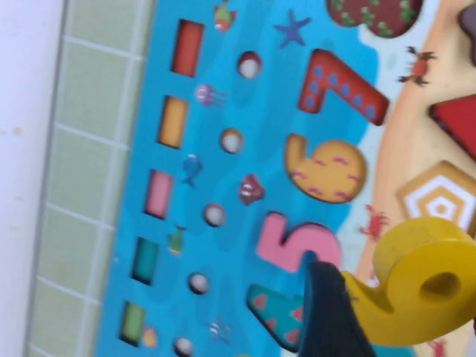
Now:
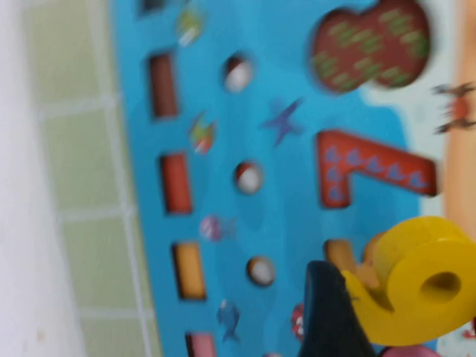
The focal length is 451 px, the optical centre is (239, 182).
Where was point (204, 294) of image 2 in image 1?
[177, 147]
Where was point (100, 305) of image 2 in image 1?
[80, 128]
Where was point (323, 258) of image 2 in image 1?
[282, 148]
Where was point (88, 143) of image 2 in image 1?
out of view
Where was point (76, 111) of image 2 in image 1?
out of view
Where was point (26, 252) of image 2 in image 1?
[28, 61]
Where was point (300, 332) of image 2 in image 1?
[241, 197]
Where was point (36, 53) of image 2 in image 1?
out of view
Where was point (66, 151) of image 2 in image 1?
out of view
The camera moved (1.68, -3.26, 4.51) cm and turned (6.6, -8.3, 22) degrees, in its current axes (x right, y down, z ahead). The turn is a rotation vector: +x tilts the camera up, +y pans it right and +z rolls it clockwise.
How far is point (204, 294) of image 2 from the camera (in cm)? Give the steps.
Same point in image 1: (177, 147)
Lens distortion: small
Corrected for the turn = (177, 147) rotated by (-6.6, 8.3, -22) degrees = (243, 211)
Parallax in y = 211 - 294 = -83 px
Pixels from centre = 211 - 182 = 29 px
Depth = (focal length * move down - pixels from centre * move ahead) / parallax = (451 * (-3.26) - 29 * 4.51) / (-83) = (-1470.26 - 130.79) / (-83) = -1601.05 / (-83) = 19.3 cm
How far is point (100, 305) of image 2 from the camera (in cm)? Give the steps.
Same point in image 1: (80, 128)
Lens distortion: small
Corrected for the turn = (80, 128) rotated by (-6.6, 8.3, -22) degrees = (150, 229)
Parallax in y = 229 - 305 = -76 px
Pixels from centre = 229 - 182 = 47 px
Depth = (focal length * move down - pixels from centre * move ahead) / parallax = (451 * (-3.26) - 47 * 4.51) / (-76) = (-1470.26 - 211.97) / (-76) = -1682.23 / (-76) = 22.1 cm
